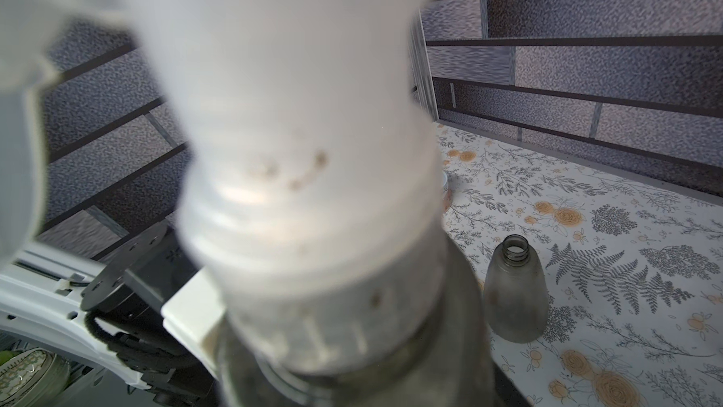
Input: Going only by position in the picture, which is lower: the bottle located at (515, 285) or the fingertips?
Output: The fingertips are lower in the picture.
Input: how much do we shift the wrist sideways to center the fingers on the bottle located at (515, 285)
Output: My estimate is 6.3 inches to the right.
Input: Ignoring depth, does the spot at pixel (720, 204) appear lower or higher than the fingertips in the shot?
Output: The spot at pixel (720, 204) is higher in the shot.
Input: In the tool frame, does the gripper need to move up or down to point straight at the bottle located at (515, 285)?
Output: Move down.
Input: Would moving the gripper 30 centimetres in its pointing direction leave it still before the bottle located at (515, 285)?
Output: no
